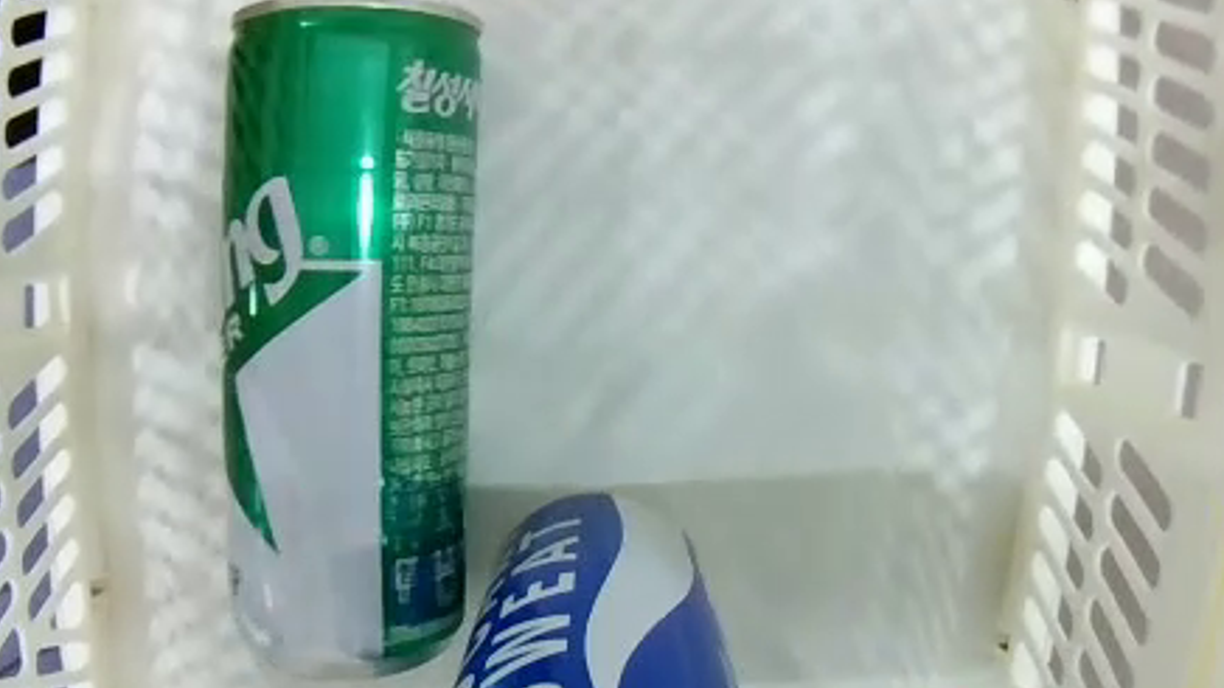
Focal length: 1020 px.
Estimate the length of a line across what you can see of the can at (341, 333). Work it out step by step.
True size ~ 4.9 cm
Opposite edges: (222, 330), (466, 338)
Size in the image = sqrt((466 - 222)**2 + (338 - 330)**2) = 244 px
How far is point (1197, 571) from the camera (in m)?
0.157
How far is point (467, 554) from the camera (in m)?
0.242
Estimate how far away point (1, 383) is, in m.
0.191
